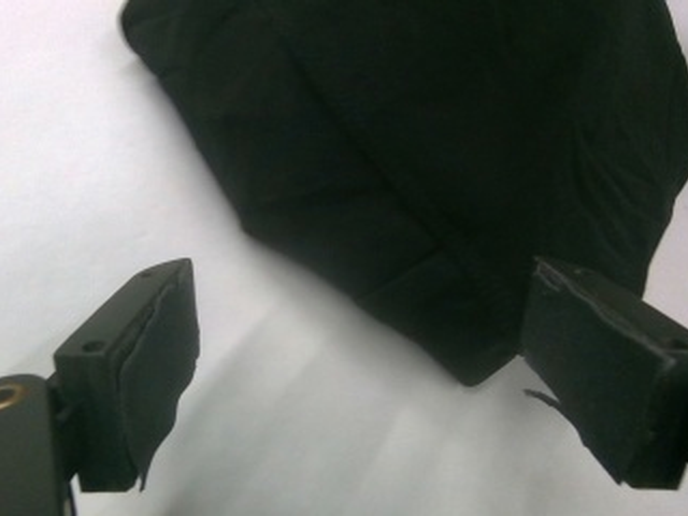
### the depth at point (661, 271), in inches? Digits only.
7.2

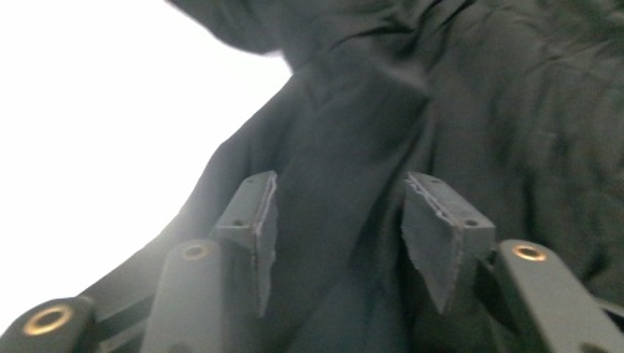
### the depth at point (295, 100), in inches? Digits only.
6.4

